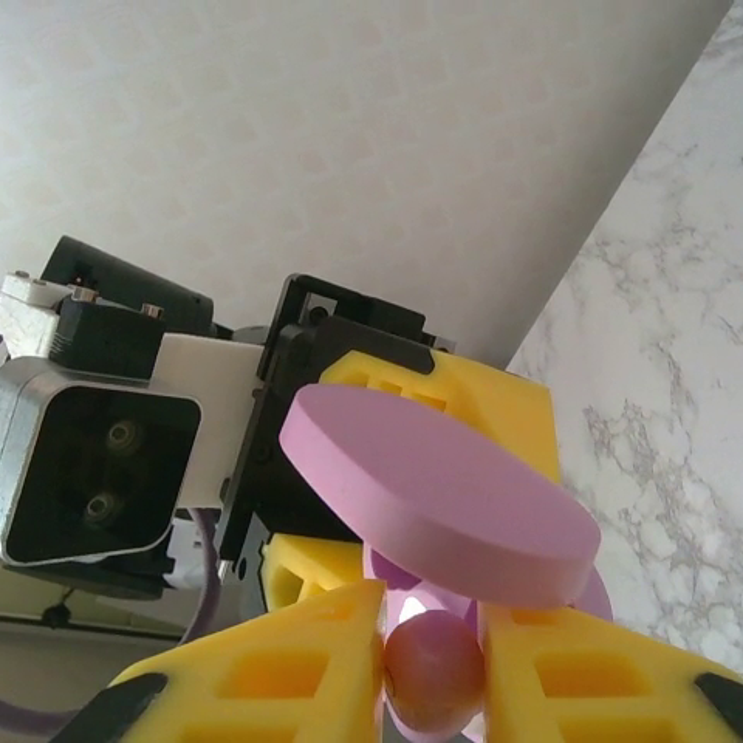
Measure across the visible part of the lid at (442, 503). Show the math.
Actual size ≈ 5.0 cm
Edges: (289, 409), (583, 590)
Size in the image = √((583 - 289)² + (590 - 409)²) = 345 px
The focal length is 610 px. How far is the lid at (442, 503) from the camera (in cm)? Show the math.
Distance = focal length × actual size / size in the image = 610 × 5.0 / 345 = 8.8 cm
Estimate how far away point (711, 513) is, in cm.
44.5
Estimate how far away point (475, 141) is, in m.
0.663
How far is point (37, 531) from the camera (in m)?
0.129
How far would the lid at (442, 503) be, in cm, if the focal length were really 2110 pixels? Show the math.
Distance = focal length × actual size / size in the image = 2110 × 5.0 / 345 = 30.6 cm
